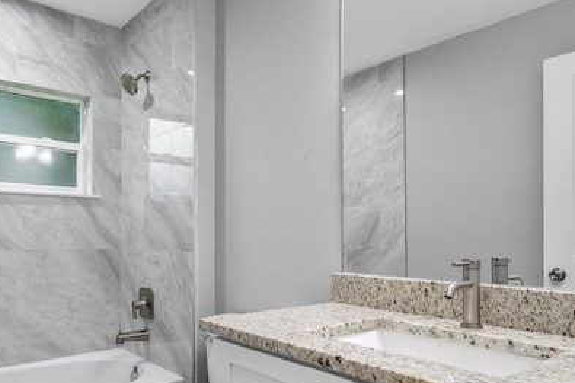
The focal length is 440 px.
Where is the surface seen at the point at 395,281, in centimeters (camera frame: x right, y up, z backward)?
(34, -30, -147)

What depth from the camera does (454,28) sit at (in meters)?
1.49

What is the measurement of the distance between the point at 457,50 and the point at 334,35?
1.59ft

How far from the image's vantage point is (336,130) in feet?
5.74

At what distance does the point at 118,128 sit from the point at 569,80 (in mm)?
2374

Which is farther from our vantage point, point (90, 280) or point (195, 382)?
point (90, 280)

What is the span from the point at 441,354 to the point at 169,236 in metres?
1.57

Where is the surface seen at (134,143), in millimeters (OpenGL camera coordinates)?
(-949, 296, -2683)

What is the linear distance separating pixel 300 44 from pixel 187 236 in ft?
3.44

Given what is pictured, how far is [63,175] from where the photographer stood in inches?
104

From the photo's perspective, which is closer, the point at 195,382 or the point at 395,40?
the point at 395,40

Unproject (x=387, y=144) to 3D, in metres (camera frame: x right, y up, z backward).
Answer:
(0.33, 0.15, -1.60)

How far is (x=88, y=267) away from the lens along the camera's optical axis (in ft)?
8.46

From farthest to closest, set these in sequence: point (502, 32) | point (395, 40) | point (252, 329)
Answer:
point (395, 40) > point (502, 32) > point (252, 329)

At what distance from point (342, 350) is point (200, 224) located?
1380 millimetres

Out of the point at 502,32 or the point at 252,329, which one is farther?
the point at 502,32

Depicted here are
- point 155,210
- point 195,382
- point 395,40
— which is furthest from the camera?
point 155,210

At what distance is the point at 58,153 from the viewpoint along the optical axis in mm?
2631

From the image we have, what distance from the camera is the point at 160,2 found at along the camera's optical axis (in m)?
2.54

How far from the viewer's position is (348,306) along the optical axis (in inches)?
61.5

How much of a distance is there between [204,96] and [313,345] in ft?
5.30

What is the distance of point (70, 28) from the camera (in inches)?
104

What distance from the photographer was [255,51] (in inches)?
83.3
